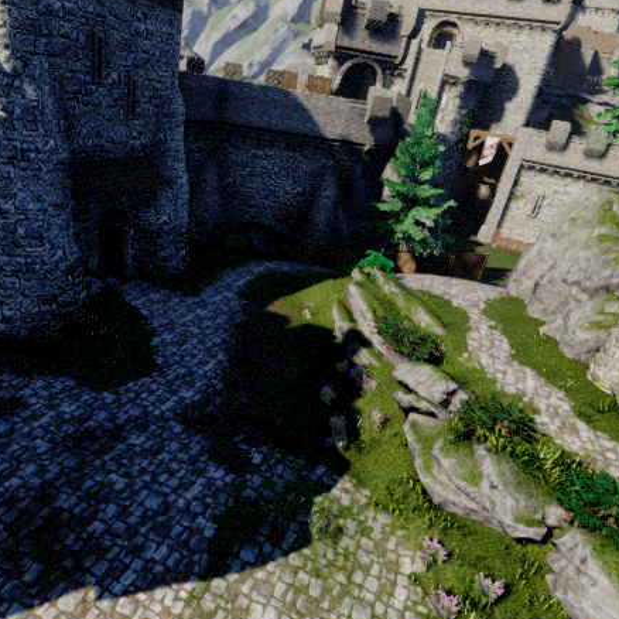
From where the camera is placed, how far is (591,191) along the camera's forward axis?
2532 centimetres

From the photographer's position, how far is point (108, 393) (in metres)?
15.3

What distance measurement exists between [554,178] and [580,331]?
29.3 meters

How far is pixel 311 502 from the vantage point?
12906 mm

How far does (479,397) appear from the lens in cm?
1616

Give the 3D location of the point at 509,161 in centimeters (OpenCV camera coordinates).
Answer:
(1809, -1377, 4284)

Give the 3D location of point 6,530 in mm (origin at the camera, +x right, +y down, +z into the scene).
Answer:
(-7158, 5166, 10315)

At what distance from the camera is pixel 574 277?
70.8 ft

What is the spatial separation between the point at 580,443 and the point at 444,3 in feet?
151

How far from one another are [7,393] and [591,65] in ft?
313

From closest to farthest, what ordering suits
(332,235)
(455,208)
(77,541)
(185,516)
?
(77,541), (185,516), (332,235), (455,208)

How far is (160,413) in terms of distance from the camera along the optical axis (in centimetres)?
1500

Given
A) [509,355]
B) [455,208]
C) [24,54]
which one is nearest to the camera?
[24,54]

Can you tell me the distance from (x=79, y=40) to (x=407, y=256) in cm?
2087

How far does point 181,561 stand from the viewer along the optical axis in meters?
10.5

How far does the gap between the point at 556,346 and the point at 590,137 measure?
28.9m

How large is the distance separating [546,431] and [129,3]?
21.9m

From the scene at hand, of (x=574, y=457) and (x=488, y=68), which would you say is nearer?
(x=574, y=457)

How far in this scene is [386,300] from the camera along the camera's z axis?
2111 centimetres

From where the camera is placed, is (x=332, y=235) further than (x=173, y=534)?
Yes

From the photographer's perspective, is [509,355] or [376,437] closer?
[376,437]

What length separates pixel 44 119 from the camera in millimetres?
14683

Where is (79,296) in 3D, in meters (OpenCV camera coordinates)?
(-10.04, -0.63, 18.70)
